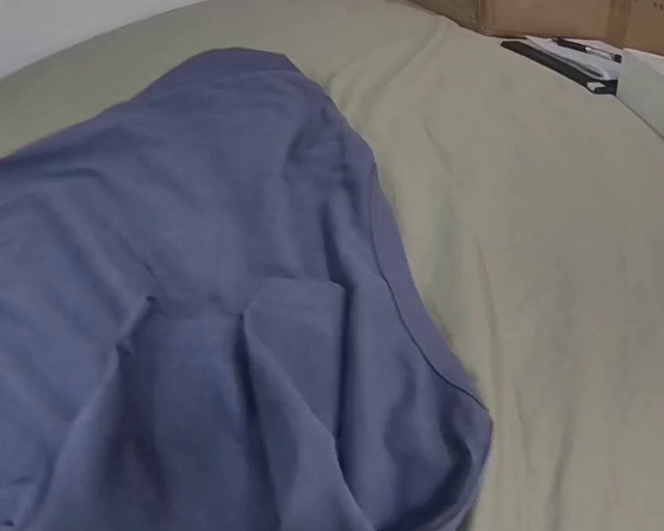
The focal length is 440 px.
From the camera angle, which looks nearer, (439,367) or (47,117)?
(439,367)

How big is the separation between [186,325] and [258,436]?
7.4 cm

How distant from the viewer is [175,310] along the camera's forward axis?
0.225m

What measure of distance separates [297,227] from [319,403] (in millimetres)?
119

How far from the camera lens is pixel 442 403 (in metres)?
0.190

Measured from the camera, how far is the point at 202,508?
151 millimetres

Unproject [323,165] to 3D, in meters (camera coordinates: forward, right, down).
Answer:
(0.313, -0.004, -0.070)

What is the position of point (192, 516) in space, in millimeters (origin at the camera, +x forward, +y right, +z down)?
(149, -52, 99)

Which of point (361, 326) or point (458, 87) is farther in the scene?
point (458, 87)

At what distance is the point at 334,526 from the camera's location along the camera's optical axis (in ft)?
0.464

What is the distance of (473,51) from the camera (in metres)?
0.531

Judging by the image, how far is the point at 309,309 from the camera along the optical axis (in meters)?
0.222

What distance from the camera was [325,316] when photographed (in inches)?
8.65

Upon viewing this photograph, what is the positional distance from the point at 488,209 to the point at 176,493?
0.834 ft

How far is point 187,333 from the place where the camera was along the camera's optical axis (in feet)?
0.688

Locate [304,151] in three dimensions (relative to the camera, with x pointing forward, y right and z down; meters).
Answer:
(0.324, -0.016, -0.083)

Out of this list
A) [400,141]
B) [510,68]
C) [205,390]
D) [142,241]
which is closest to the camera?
[205,390]

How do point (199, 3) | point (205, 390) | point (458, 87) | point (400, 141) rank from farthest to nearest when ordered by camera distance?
point (199, 3), point (458, 87), point (400, 141), point (205, 390)

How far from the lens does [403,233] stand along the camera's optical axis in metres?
0.275

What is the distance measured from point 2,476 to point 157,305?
0.124 metres

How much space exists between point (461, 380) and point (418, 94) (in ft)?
1.021

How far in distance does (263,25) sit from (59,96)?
0.335 meters
